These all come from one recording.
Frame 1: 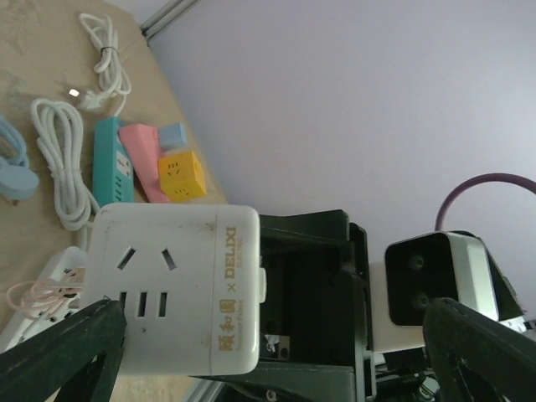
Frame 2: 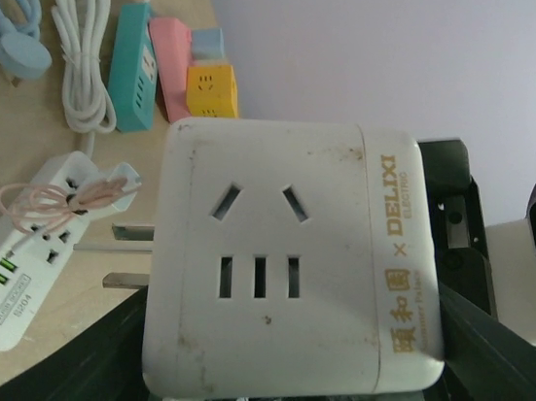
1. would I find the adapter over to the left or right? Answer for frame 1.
left
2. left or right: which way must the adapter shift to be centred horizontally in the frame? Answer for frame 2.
right
